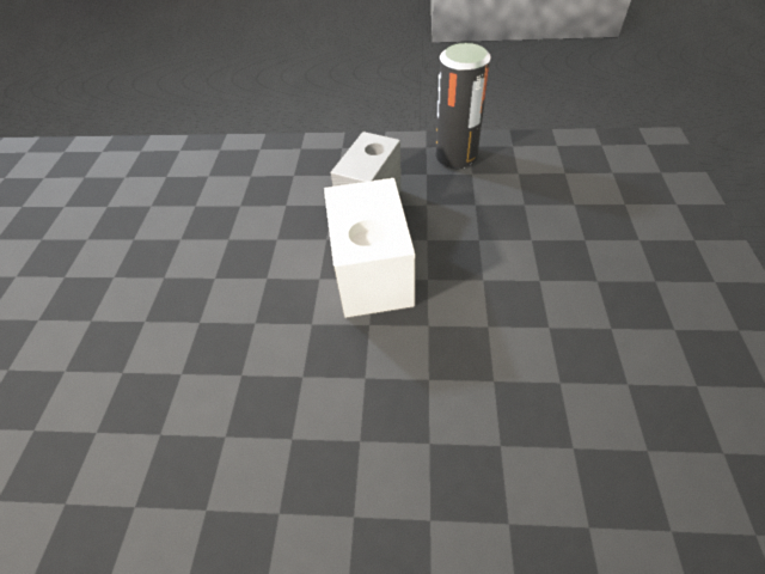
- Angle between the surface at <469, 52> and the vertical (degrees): 90 deg
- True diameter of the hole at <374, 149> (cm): 2.3 cm
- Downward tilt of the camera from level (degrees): 52 deg
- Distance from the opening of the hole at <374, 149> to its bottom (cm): 1.0 cm
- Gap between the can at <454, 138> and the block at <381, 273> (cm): 12.8 cm
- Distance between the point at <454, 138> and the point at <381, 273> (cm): 22.9 cm
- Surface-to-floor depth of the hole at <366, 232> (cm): 1.4 cm
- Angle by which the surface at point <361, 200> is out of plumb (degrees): 90 deg
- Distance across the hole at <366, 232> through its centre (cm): 3.5 cm
